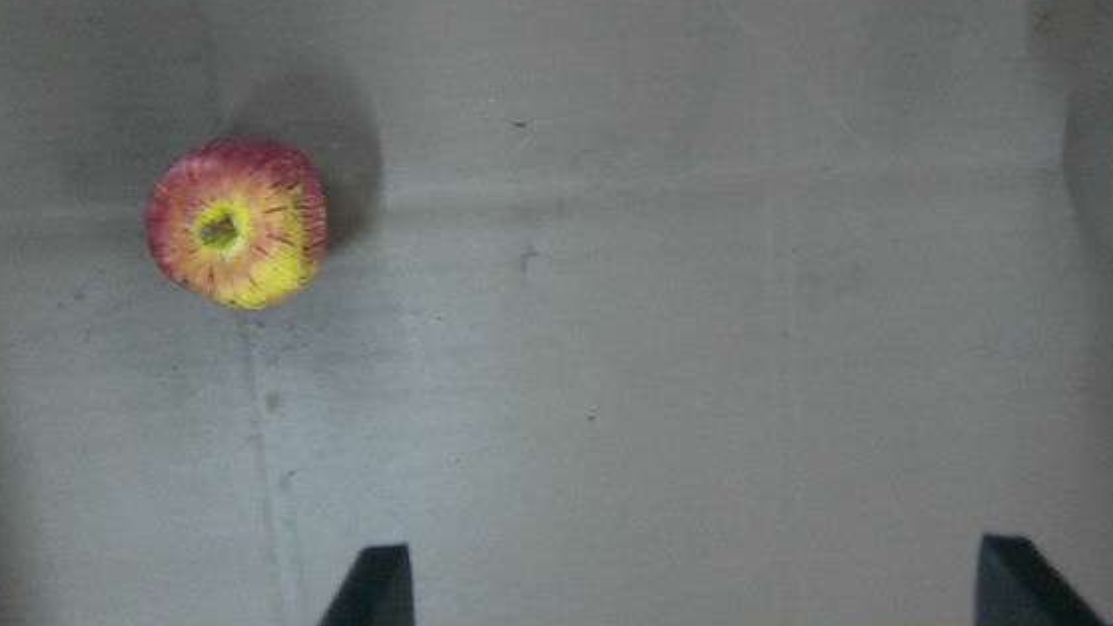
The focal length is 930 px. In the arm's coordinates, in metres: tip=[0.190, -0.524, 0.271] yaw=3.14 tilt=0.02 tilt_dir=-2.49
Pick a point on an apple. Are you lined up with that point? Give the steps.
Apple: at (238, 214)
Going straight down, the gripper lands at: (640, 306)
Offset right in the picture ≈ -0.157 m
Offset up in the picture ≈ 0.051 m
Picture right, in the arm's axes = (cos(yaw), sin(yaw)) = (cos(3.14), sin(3.14)) = (-1.000, 0.002)
Picture up, in the arm's axes = (-sin(yaw), cos(yaw)) = (-0.002, -1.000)
Move = offset right × picture right + offset up × picture up = -0.157 × (-1.000, 0.002) + 0.051 × (-0.002, -1.000) = (0.157, -0.051) m
Target = tip + move = (0.190, -0.524) + (0.157, -0.051) = (0.347, -0.575) m
Distance to move = √(0.157² + (-0.051)²) = 0.165 m
Lined up (within 0.02 m)? 0.165 ≥ 0.02, so no
